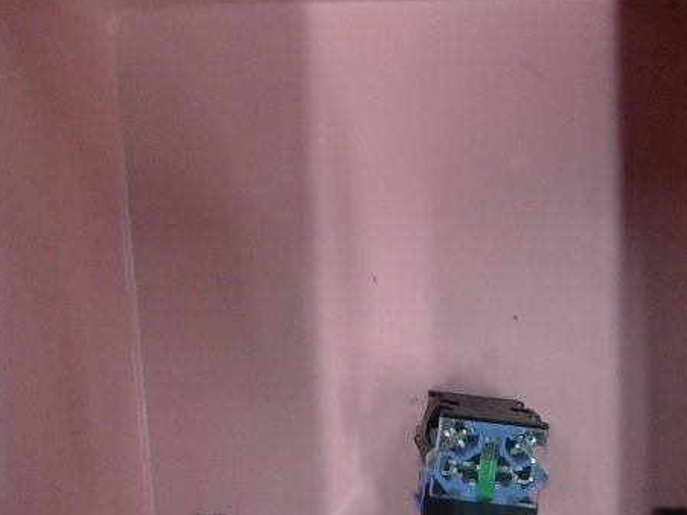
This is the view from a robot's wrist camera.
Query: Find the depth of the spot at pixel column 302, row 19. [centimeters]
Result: Approximately 21.2 cm.
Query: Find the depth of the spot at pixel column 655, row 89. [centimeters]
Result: Approximately 21.5 cm.
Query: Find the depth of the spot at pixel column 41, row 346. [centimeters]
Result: Approximately 16.3 cm.
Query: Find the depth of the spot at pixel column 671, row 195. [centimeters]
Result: Approximately 21.8 cm.
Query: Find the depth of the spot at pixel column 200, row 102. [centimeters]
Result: Approximately 21.4 cm.
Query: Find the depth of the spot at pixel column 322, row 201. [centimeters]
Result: Approximately 21.7 cm.
